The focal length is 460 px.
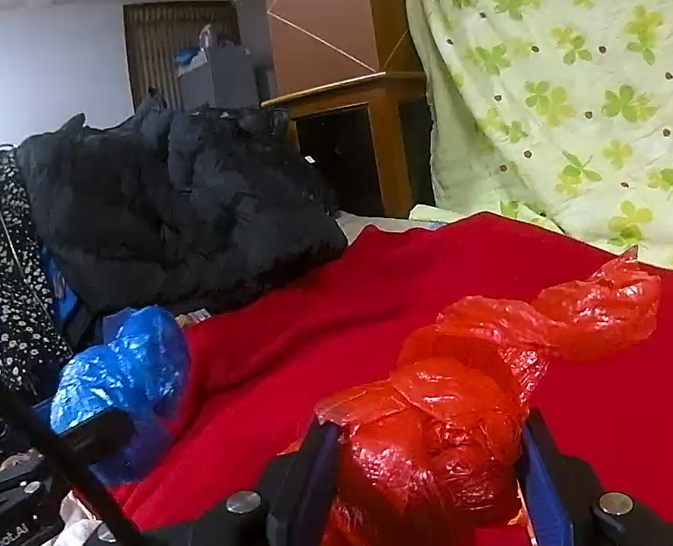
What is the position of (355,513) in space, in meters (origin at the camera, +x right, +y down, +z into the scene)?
(0.002, 0.056, 0.095)

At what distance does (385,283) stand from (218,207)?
33.9 cm

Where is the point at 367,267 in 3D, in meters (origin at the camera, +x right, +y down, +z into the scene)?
(0.058, -0.010, 0.863)

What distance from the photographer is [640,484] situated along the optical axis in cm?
31.6

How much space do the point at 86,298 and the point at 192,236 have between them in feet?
0.800

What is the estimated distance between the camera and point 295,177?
109.8 centimetres

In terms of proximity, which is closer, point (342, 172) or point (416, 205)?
point (416, 205)

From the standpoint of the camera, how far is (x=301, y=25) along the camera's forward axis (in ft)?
3.836

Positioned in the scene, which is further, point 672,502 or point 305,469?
point 672,502

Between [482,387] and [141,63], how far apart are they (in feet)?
15.875

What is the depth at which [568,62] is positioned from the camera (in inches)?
36.13

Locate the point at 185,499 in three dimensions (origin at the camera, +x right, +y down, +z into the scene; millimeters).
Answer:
(-191, 262, 472)

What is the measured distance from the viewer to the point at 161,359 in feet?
0.701

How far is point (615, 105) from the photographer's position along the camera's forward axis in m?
0.874

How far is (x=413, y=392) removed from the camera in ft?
0.352

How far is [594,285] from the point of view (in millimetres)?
124

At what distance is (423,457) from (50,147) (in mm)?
889

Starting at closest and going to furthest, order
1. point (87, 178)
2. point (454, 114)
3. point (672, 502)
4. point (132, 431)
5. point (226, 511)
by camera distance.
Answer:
1. point (226, 511)
2. point (132, 431)
3. point (672, 502)
4. point (87, 178)
5. point (454, 114)

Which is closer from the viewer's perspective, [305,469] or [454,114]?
[305,469]

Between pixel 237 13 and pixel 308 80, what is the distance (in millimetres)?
4115

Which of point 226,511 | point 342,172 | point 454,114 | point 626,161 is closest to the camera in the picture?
point 226,511

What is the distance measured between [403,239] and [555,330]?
79.3 cm

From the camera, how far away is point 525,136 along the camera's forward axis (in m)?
0.968
